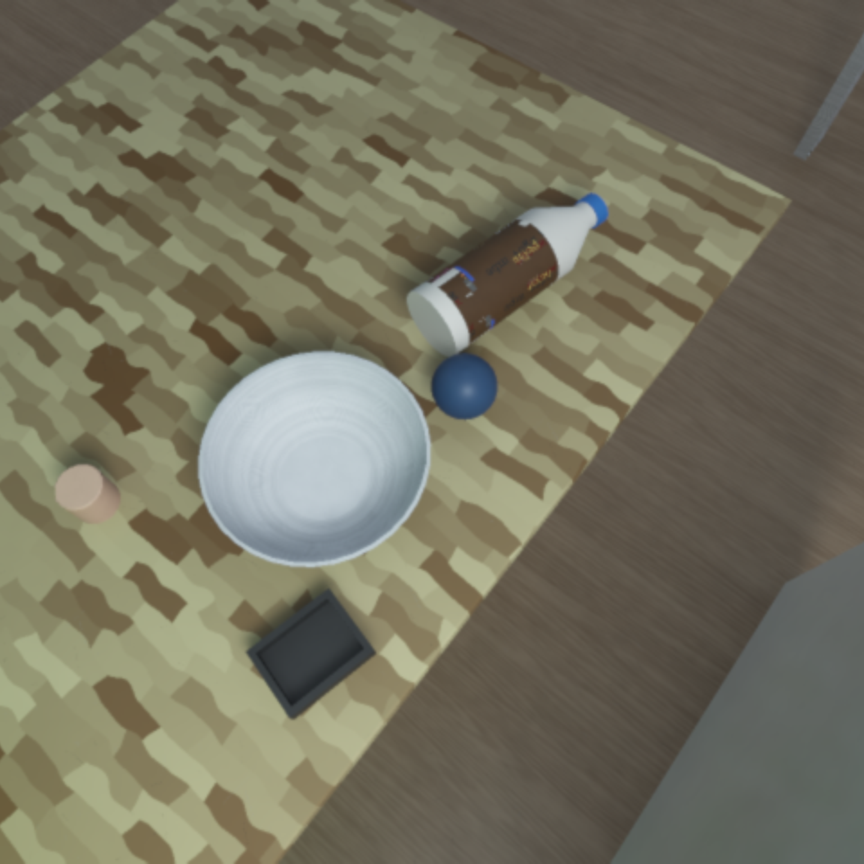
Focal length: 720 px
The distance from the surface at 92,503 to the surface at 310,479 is 6.8in.
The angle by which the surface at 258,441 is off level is 43 deg.
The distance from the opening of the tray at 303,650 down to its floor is 0.5in.
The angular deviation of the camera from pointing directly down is 25 deg.
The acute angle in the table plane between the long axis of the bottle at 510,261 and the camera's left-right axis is 40 deg.
